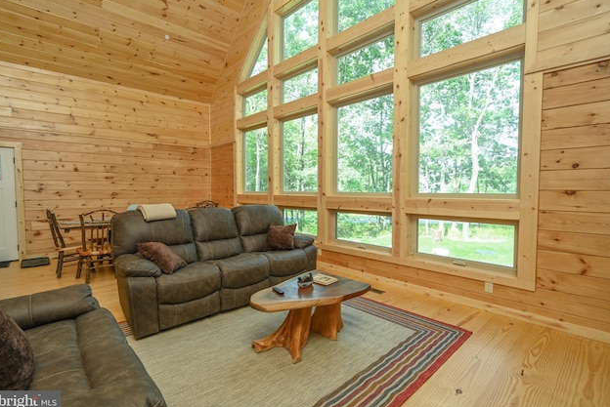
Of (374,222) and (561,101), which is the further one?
(374,222)

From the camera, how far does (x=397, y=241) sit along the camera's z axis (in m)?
3.56

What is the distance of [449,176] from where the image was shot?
326 centimetres

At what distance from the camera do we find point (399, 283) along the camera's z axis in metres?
3.57

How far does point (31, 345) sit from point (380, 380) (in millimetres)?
1924

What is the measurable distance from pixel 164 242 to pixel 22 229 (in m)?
3.68

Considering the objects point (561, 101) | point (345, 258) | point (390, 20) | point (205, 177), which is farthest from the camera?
point (205, 177)

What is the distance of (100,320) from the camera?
1654mm

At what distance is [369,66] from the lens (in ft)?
13.0

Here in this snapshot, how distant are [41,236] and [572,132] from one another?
733 centimetres

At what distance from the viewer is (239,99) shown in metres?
6.23

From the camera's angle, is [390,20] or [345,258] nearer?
[390,20]

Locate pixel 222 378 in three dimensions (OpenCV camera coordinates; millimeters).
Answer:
(-534, 1134, 1886)

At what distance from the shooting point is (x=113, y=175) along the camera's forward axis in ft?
18.8

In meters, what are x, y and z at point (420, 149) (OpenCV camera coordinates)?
(1.40, -0.65, 3.51)

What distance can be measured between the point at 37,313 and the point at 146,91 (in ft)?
18.3

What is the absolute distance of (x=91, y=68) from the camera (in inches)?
206

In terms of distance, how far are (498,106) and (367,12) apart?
2.24 m

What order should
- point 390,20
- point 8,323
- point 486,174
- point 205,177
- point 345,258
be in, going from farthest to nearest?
point 205,177, point 345,258, point 390,20, point 486,174, point 8,323

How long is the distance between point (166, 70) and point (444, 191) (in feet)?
18.2

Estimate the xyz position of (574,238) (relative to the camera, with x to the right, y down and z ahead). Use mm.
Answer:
(2224, 291, 2397)

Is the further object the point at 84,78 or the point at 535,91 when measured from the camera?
the point at 84,78

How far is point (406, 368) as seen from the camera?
198 centimetres
